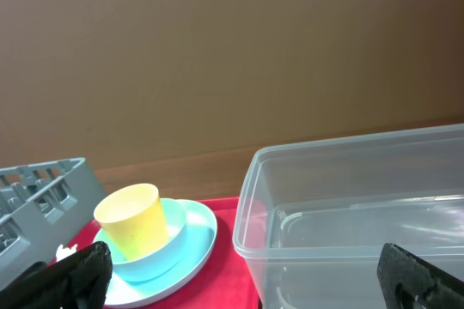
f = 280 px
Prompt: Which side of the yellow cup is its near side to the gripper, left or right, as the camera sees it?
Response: Right

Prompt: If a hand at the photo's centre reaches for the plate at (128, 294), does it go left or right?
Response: Left

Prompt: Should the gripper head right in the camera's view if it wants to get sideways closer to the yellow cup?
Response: No

